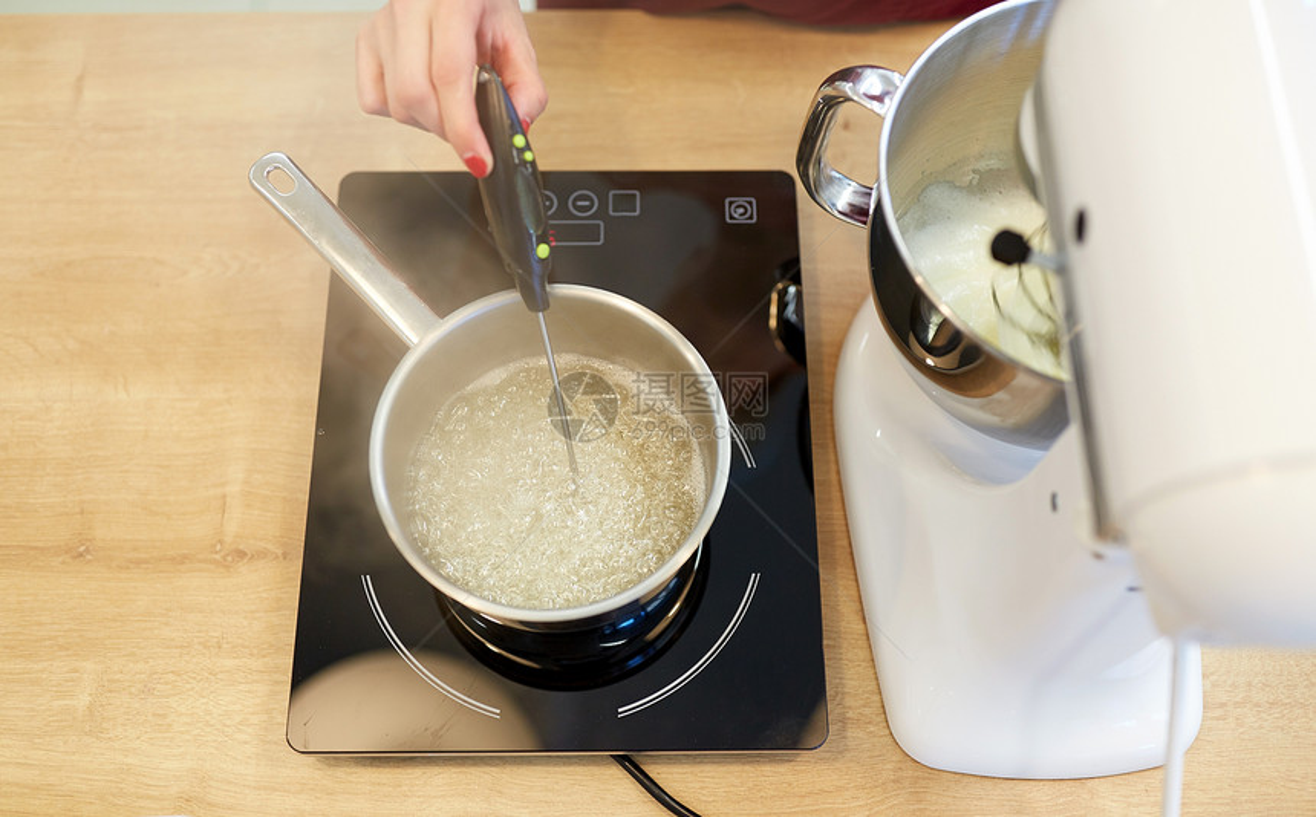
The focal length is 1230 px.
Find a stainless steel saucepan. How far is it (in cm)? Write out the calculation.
Position in the image: (465, 364)
Endpoints: (282, 153), (658, 644)
Span in the image = √((658 − 282)² + (644 − 153)²) = 618 px
True span ≈ 33.4 cm
Depth = focal length × true span ÷ span in the image = 1230 × 33.4 ÷ 618 = 66.5 cm
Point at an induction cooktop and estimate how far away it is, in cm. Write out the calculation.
Position in the image: (747, 548)
Endpoints: (481, 750), (687, 172)
Span in the image = √((687 − 481)² + (750 − 172)²) = 614 px
True span ≈ 34.6 cm
Depth = focal length × true span ÷ span in the image = 1230 × 34.6 ÷ 614 = 69.3 cm
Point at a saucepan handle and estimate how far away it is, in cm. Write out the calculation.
Position in the image: (342, 245)
Endpoints: (259, 159), (426, 334)
Span in the image = √((426 − 259)² + (334 − 159)²) = 242 px
True span ≈ 13.1 cm
Depth = focal length × true span ÷ span in the image = 1230 × 13.1 ÷ 242 = 66.6 cm
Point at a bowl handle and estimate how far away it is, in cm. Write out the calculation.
Position in the image: (819, 133)
Endpoints: (827, 210), (859, 66)
Span in the image = √((859 − 827)² + (210 − 66)²) = 148 px
True span ≈ 7.7 cm
Depth = focal length × true span ÷ span in the image = 1230 × 7.7 ÷ 148 = 64.0 cm
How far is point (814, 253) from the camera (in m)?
0.780
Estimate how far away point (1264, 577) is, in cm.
40.9
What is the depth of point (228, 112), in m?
0.813
